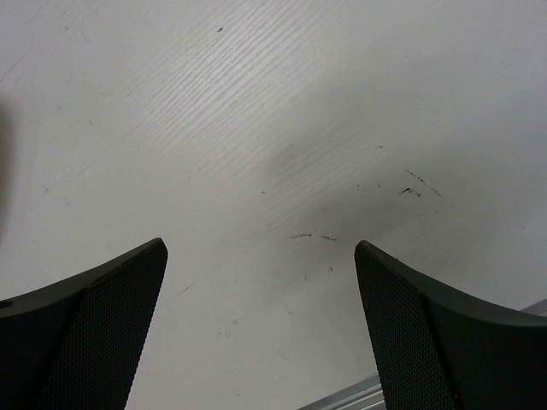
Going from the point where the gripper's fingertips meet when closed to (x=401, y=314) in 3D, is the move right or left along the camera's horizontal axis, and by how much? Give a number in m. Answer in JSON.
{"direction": "right", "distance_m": 0.043}

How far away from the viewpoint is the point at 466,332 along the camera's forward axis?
0.211 feet

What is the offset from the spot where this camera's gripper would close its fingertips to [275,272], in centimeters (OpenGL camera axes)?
(0.8, -3.5, -12.5)

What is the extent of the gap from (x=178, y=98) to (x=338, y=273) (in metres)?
0.182

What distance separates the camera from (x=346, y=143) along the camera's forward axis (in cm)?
23.7

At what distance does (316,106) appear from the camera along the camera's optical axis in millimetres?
234

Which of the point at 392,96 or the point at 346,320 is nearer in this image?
the point at 392,96

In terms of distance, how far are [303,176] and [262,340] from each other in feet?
0.496

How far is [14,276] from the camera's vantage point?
320mm

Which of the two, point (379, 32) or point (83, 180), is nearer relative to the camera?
point (379, 32)

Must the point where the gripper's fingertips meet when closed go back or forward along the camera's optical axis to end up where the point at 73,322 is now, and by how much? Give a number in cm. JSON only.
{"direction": "back", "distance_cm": 6.7}

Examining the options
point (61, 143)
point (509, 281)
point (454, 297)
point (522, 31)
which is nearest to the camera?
point (454, 297)

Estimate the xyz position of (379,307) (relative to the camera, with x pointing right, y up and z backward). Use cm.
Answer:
(3.7, -3.4, -11.7)

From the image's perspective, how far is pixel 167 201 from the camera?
0.272 m

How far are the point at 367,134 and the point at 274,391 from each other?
0.243 m

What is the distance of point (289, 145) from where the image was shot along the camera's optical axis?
0.801ft

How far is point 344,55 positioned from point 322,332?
0.710 feet

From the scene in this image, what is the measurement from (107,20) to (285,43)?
0.132 meters

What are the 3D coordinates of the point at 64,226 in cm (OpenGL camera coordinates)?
(-18.6, -1.5, -29.5)

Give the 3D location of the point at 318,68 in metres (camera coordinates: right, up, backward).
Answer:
(0.030, 0.096, -0.227)

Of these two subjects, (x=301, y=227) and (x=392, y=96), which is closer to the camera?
(x=392, y=96)

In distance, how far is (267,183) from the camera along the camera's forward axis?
255 millimetres

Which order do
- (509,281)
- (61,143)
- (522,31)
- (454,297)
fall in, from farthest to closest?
(61,143) → (509,281) → (522,31) → (454,297)

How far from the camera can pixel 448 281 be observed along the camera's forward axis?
0.253 metres

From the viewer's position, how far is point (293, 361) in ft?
0.972

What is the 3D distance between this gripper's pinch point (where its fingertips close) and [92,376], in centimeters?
7.8
